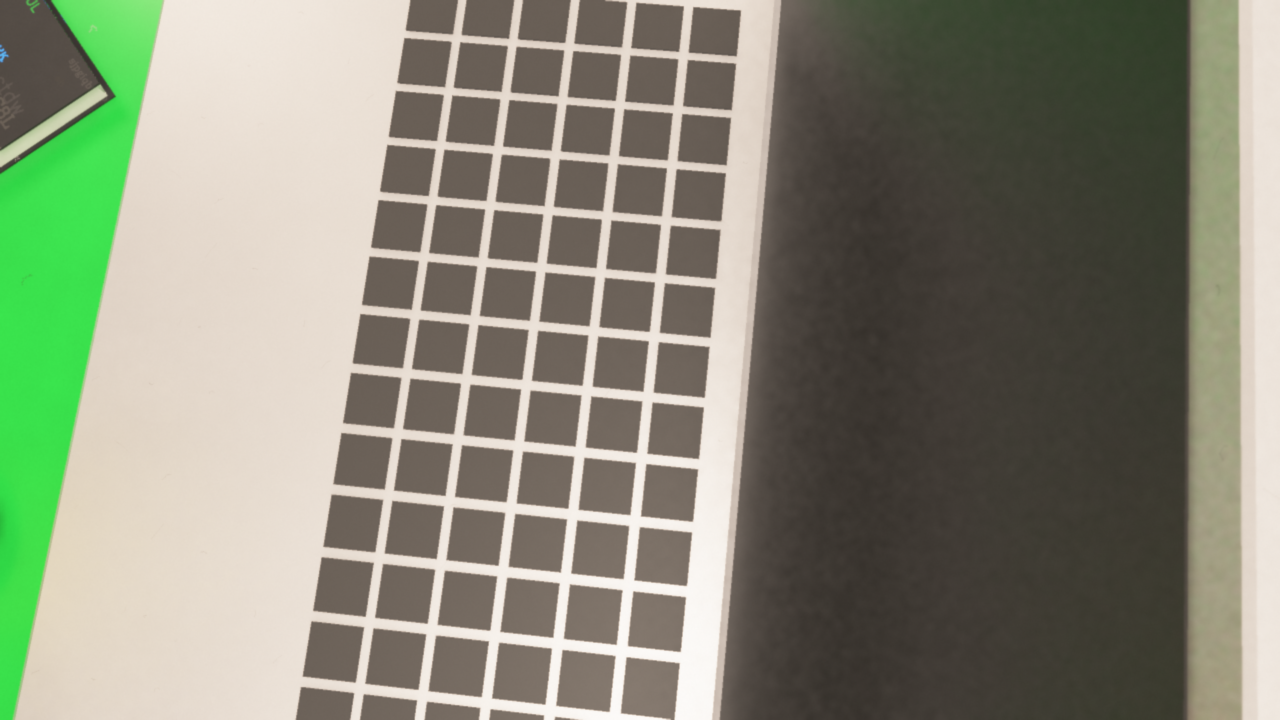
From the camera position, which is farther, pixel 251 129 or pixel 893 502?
pixel 251 129

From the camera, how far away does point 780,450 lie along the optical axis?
10.20 inches

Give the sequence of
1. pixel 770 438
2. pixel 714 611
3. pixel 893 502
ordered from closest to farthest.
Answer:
pixel 893 502 < pixel 770 438 < pixel 714 611

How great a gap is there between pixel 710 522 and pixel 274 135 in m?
0.190

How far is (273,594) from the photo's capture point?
297mm

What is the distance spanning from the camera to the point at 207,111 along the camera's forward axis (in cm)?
32.7

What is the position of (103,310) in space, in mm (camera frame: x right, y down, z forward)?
(-172, -16, 316)

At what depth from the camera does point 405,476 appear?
301 millimetres

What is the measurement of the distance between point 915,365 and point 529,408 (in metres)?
0.143

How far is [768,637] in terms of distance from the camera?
249 millimetres

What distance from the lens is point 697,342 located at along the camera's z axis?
0.306 meters

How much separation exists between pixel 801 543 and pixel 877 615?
0.146 feet

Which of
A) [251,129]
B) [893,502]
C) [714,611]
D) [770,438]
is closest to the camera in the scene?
[893,502]

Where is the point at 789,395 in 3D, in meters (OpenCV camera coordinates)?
(0.039, 0.009, 0.258)

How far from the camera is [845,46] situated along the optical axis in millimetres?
254

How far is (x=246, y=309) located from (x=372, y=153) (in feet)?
0.212

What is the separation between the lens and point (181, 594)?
298 mm

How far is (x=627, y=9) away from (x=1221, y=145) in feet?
0.779

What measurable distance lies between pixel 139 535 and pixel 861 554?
0.223 m

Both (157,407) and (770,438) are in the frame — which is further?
(157,407)

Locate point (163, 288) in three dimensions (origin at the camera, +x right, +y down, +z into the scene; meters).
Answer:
(-0.153, -0.023, 0.316)

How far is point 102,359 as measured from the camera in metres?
0.313
